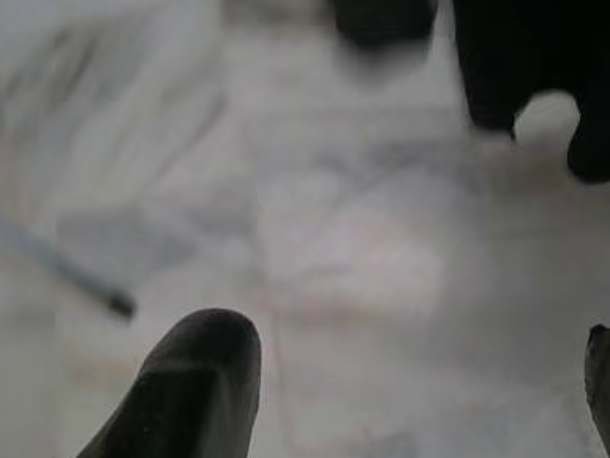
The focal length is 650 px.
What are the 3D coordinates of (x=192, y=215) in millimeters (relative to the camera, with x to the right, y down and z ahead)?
(-144, -16, 854)

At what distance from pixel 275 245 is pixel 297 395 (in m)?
0.192

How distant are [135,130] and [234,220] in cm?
20.5

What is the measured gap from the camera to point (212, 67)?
93.2cm

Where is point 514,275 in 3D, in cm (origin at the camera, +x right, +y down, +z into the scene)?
(25.1, 5.6, 75.0)

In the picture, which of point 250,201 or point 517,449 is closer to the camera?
point 517,449

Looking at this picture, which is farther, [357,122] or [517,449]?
[357,122]

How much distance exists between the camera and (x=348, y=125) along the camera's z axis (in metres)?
0.861

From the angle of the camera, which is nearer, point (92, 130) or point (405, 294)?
point (405, 294)

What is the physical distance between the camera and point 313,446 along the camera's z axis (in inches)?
27.50

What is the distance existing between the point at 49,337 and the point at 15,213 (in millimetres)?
184

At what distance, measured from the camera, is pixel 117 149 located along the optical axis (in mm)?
913

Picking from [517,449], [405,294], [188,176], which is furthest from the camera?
[188,176]

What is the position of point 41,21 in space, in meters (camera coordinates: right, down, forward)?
(-0.389, -0.307, 1.022)

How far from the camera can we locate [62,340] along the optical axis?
32.90 inches

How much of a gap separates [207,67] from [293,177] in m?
0.217

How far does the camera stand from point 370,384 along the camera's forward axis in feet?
2.343

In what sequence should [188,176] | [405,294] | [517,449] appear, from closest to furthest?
[517,449], [405,294], [188,176]

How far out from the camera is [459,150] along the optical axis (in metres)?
0.828

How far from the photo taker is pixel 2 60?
1008mm

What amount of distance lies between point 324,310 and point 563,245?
0.990ft

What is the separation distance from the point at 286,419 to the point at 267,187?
0.982 ft

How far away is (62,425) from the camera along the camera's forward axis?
2.626 feet
